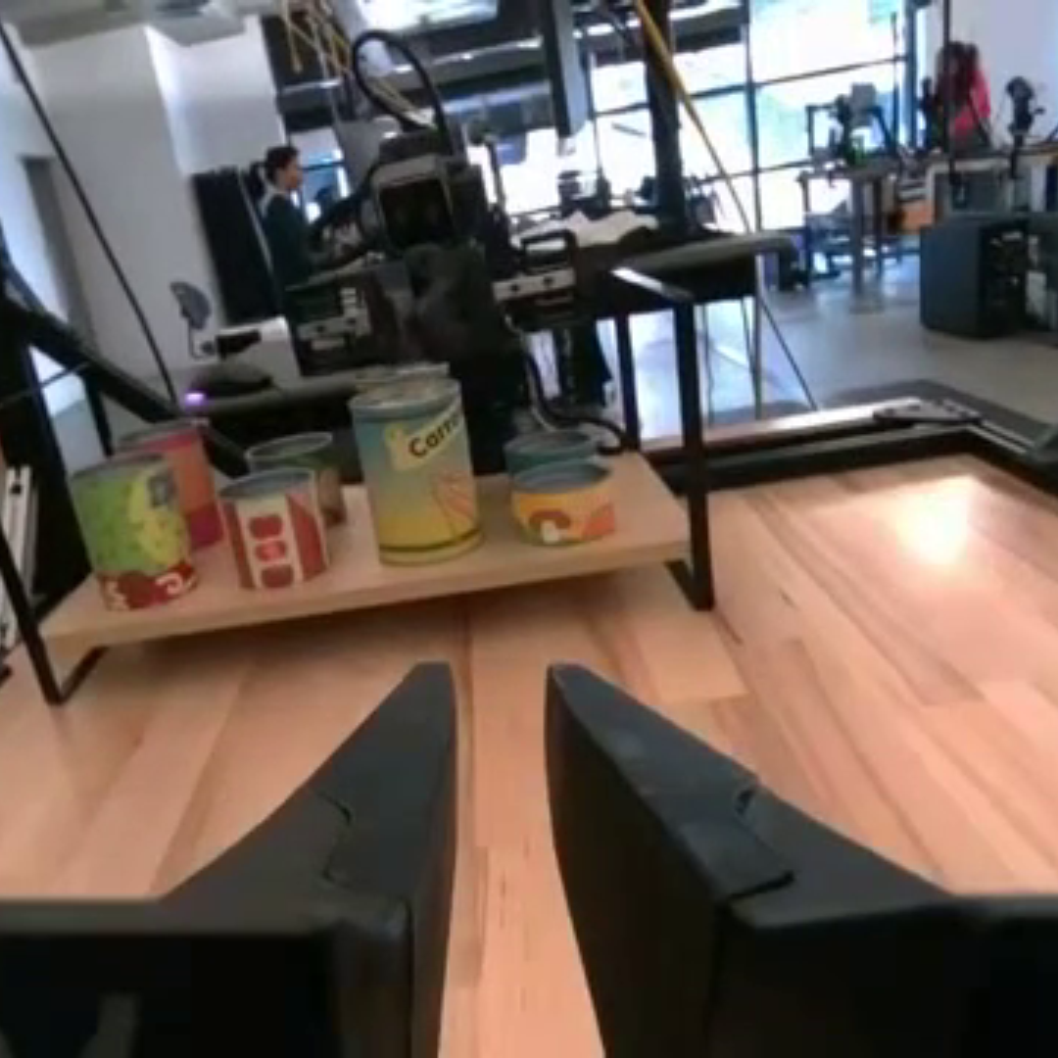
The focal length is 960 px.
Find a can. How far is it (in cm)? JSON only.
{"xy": [409, 415], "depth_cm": 54.6}
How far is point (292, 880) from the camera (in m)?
0.061
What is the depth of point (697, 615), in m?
0.549
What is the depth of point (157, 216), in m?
4.697
